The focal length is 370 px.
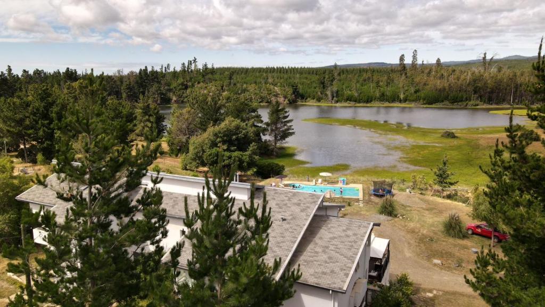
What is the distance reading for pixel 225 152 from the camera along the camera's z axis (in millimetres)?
50531

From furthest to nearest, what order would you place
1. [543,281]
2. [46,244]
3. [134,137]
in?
[134,137]
[46,244]
[543,281]

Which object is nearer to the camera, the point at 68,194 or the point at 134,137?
the point at 68,194

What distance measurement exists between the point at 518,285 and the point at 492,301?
1.13 metres

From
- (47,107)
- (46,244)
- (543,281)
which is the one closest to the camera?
(543,281)

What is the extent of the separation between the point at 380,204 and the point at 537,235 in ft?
81.6

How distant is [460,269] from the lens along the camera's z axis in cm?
2523

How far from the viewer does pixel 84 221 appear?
43.2 ft

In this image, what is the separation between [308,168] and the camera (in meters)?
59.5

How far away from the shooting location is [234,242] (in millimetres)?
11250

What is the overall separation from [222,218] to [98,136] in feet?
22.3

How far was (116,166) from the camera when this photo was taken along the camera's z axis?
1355 cm

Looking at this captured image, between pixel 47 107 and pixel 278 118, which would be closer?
pixel 47 107

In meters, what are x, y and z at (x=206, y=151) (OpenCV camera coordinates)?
(-8.97, -0.25, 50.19)

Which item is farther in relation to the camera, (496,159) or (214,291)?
(496,159)

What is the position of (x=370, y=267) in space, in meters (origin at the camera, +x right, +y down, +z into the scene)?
(5.82, 6.81, 21.92)

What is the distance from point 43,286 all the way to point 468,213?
112 feet

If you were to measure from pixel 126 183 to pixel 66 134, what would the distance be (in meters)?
2.73

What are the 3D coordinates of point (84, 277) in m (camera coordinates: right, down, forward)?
(-6.22, 4.10, 12.19)

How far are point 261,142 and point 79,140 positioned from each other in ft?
179

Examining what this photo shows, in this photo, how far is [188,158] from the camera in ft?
170

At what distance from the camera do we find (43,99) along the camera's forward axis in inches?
1838

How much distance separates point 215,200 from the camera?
11.9 metres
